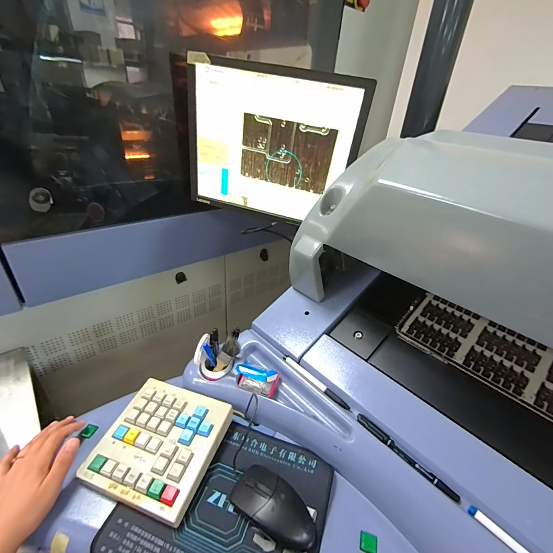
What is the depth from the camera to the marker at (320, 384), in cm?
48.9
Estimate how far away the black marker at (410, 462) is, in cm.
40.0
